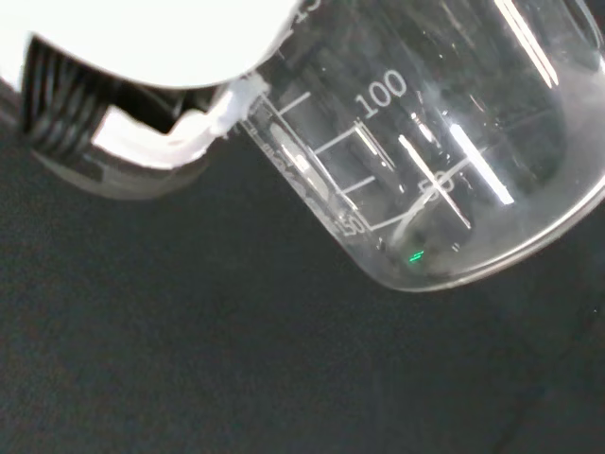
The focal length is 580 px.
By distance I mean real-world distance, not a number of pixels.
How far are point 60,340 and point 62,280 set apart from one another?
2.5cm

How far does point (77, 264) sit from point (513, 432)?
234 millimetres

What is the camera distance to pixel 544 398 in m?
0.313

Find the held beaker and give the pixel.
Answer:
(444, 141)

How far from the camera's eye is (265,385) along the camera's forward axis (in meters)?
0.264

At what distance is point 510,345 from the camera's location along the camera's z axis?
30.5cm

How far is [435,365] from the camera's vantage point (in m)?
0.292

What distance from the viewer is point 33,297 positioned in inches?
9.17

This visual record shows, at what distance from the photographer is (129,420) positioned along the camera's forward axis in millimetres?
246

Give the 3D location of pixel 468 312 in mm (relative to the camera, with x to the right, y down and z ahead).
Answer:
(83, 43, 296)

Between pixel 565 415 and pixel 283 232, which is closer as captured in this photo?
pixel 283 232

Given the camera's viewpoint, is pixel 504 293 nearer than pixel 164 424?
No

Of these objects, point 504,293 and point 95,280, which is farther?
point 504,293

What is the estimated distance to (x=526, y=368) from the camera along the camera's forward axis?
0.309m

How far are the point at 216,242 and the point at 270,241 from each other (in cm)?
2.5

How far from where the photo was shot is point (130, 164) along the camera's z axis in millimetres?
149

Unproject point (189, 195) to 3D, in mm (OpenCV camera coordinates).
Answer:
(-50, -14, 251)

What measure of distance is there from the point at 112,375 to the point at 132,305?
3.0 centimetres
